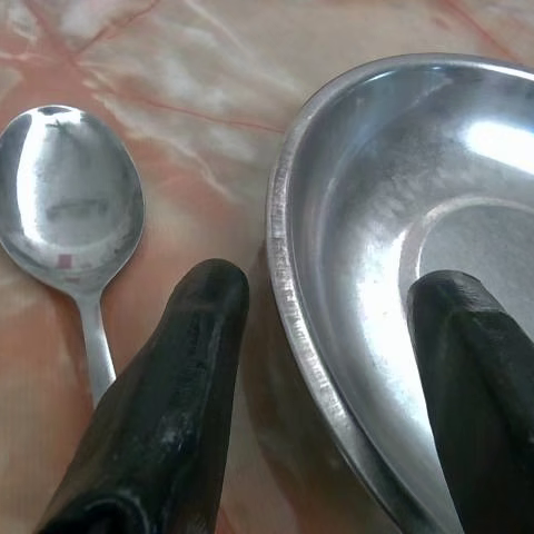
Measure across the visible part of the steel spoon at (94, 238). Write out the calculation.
True span ~ 3.3 cm
Edges: (31, 275), (144, 210)
Span in pixels = sqrt((144 - 31)**2 + (275 - 210)**2) = 130 px
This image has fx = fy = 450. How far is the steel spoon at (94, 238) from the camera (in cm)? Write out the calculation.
Distance from the camera = focal length * true span / span in pixels = 450 * 3.3 / 130 = 11.4 cm
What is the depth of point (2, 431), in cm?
9.9
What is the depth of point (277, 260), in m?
0.103
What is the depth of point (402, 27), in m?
0.242
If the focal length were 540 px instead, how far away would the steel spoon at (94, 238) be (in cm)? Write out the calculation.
Distance from the camera = focal length * true span / span in pixels = 540 * 3.3 / 130 = 13.7 cm
